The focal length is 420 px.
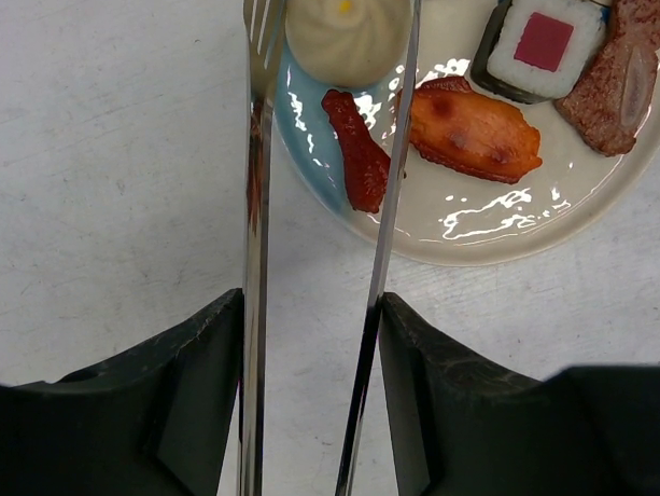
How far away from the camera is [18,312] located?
26.4cm

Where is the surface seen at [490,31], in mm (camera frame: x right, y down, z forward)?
(77, -103, 202)

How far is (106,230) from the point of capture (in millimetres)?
250

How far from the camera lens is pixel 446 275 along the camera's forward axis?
0.247m

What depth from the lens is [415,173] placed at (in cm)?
23.4

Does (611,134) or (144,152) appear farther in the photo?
(144,152)

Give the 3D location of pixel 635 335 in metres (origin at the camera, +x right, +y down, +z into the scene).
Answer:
(0.181, 0.052, 0.249)

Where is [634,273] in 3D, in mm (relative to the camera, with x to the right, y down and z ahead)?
(175, 15, 241)

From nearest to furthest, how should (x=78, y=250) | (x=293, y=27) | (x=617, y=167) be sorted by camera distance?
(x=293, y=27) < (x=617, y=167) < (x=78, y=250)

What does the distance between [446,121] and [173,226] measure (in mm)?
161

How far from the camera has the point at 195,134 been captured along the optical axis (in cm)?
23.6

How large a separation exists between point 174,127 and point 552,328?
0.248 meters

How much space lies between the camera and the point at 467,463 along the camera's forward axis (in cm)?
5.8

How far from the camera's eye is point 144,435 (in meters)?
0.067

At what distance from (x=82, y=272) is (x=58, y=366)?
6.9 cm

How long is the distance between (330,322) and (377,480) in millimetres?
116

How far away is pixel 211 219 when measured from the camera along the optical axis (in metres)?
0.246

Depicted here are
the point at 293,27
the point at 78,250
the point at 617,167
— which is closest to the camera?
the point at 293,27

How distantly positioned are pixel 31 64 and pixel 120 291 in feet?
0.446

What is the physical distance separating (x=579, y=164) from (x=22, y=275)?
0.332m

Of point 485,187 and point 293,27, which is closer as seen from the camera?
point 293,27

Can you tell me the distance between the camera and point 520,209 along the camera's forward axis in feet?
0.769
